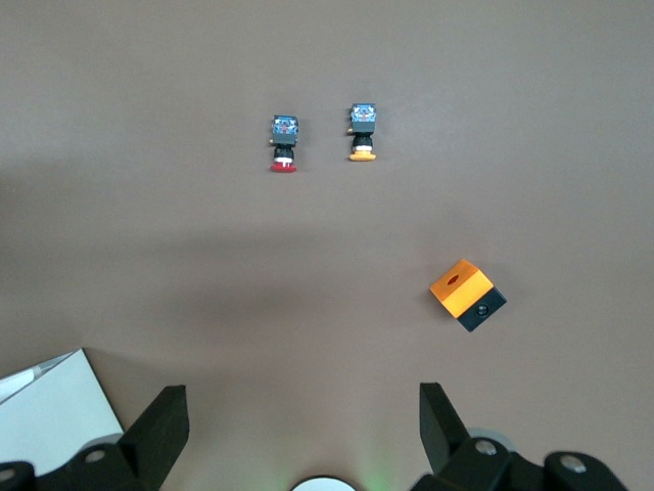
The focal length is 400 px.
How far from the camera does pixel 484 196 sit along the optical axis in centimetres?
60.9

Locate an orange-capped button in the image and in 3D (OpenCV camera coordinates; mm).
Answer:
[360,130], at (44, -167, 568)

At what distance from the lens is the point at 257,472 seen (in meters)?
0.70

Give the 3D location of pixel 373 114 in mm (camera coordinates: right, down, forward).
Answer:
(63, -189, 563)

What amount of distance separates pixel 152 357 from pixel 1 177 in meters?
0.37

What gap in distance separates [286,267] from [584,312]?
49.1cm

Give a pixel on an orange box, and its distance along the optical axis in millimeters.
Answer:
[468, 295], 563 millimeters

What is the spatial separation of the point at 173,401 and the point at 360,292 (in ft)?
1.68

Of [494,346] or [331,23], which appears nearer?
[331,23]

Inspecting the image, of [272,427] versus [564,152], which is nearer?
[564,152]

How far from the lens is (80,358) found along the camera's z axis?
0.65 metres

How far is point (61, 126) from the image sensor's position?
0.59 m

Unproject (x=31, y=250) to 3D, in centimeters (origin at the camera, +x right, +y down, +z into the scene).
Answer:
(-48.0, 0.5, 63.0)

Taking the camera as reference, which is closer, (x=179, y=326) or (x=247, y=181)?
(x=247, y=181)

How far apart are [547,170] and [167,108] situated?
1.913ft

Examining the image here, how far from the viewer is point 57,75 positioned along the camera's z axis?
1.905ft

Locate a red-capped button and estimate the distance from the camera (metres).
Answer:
(283, 142), 0.570 metres

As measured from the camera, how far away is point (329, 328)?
0.65 metres

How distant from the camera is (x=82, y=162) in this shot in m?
0.60

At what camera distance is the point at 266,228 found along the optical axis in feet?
2.04
